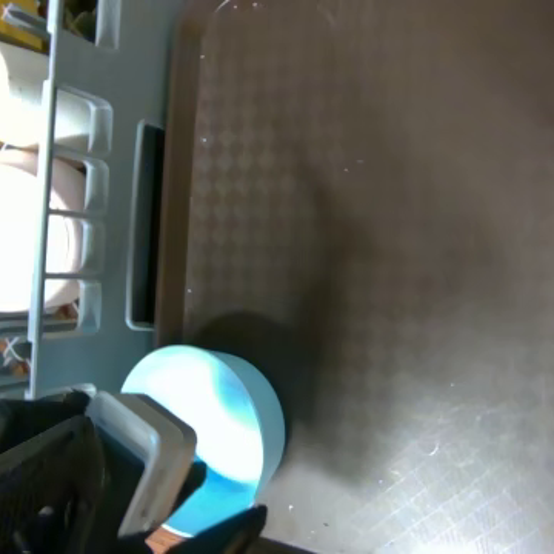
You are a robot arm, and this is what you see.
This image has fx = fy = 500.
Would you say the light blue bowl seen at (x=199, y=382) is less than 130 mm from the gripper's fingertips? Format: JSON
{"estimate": false}
